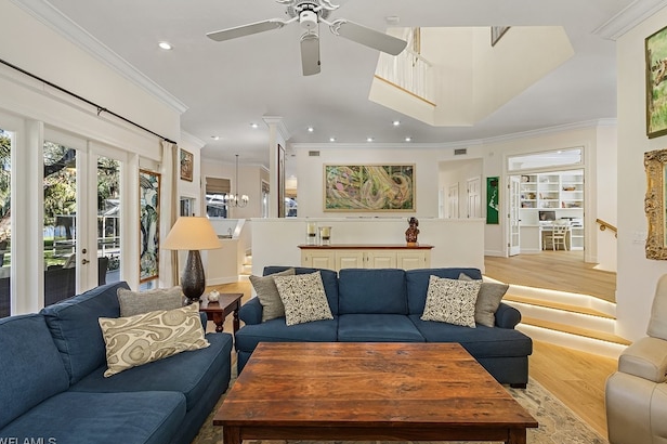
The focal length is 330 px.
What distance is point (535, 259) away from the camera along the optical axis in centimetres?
727

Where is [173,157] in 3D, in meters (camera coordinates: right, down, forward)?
(-2.41, -0.97, 5.00)

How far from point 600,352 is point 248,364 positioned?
11.0 ft

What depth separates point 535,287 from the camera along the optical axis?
4.44 m

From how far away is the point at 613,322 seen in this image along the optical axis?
3.35 m

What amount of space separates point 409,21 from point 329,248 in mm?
2950

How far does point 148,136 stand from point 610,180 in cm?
777

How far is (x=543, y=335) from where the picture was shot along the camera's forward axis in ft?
12.0

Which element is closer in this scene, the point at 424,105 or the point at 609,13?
the point at 609,13

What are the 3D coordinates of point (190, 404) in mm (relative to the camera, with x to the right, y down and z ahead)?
(-786, 999, 1819)

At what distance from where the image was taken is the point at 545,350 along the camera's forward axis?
342 cm

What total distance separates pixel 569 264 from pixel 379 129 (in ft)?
14.6

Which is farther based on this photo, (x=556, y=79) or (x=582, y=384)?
(x=556, y=79)

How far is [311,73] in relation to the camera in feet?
8.53

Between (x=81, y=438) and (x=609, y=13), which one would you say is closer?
(x=81, y=438)

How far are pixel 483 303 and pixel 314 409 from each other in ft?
6.42

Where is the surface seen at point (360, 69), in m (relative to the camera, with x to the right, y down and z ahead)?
(0.32, -1.83, 4.01)

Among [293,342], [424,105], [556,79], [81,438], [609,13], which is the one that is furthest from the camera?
[424,105]

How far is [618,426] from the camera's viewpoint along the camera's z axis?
1.93 m

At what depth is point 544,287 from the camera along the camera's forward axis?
4.41 metres

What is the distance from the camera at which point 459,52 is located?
6.49 m

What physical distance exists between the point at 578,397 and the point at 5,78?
484 centimetres

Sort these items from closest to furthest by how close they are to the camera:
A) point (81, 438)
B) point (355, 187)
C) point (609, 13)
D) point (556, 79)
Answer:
point (81, 438) → point (609, 13) → point (556, 79) → point (355, 187)
